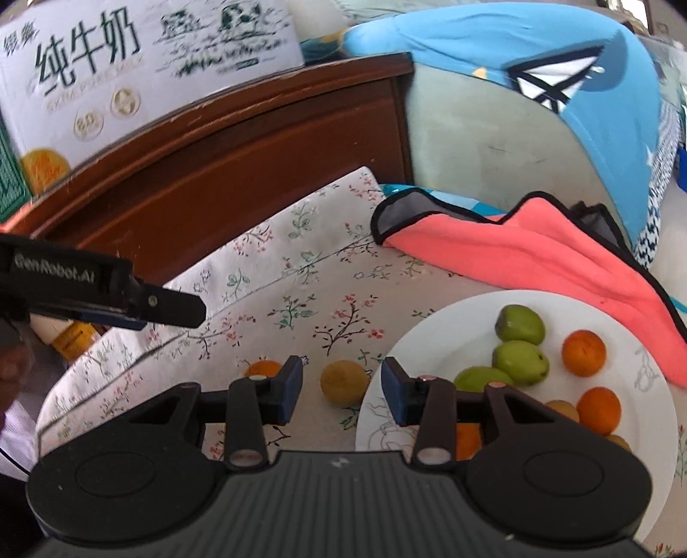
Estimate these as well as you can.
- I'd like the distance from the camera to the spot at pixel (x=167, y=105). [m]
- 0.245 metres
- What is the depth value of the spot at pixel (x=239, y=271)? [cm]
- 30.8 centimetres
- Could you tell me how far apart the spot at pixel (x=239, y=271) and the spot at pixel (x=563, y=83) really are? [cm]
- 36.1 centimetres
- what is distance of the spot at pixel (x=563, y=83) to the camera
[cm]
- 18.4 centimetres
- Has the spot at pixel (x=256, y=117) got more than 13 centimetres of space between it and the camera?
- yes
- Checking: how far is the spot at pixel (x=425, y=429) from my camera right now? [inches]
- 2.6 inches
